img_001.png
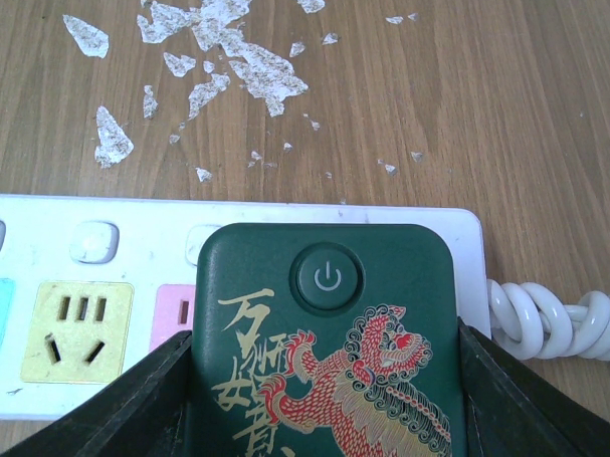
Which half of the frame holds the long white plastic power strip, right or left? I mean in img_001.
left
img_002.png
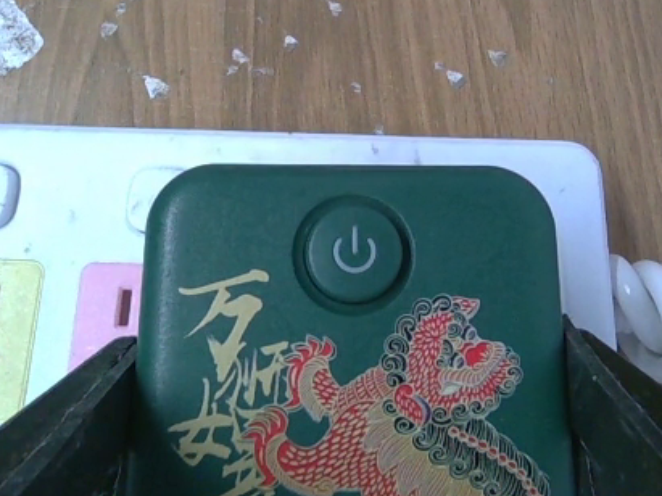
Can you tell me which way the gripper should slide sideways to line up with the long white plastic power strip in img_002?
left
